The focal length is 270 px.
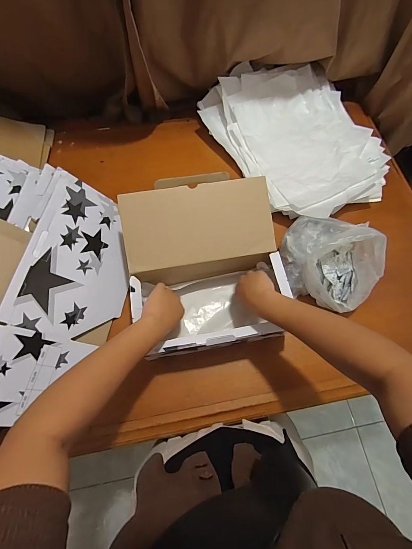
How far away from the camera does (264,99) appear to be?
0.734 meters

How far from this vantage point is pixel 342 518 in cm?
20.6

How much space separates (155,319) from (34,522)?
0.253m

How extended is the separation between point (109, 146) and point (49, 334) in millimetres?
526

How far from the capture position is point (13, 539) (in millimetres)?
180

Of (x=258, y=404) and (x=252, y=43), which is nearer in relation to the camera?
(x=258, y=404)

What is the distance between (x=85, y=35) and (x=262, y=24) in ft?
1.259

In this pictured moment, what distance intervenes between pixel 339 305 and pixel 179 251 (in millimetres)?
335

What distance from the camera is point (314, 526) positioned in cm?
19.9

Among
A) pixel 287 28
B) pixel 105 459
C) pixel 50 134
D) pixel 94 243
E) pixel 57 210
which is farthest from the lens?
pixel 105 459

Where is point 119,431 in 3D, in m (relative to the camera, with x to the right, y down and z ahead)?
(-0.155, 0.280, 0.489)

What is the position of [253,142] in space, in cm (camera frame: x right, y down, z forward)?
(12.1, -33.8, 70.1)

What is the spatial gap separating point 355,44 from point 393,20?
0.080 meters

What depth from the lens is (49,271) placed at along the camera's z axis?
475 mm

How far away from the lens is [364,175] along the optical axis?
24.93 inches

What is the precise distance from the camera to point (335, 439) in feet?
3.579

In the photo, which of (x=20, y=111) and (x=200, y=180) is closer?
(x=200, y=180)

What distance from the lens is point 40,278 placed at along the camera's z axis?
1.517 ft

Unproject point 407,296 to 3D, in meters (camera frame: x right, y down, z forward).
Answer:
(0.450, 0.049, 0.615)

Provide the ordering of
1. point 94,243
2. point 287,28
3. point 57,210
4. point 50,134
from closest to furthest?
point 57,210 < point 94,243 < point 287,28 < point 50,134

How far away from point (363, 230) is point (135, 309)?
0.442 meters

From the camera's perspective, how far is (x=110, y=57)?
654mm

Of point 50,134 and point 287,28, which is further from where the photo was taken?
point 50,134
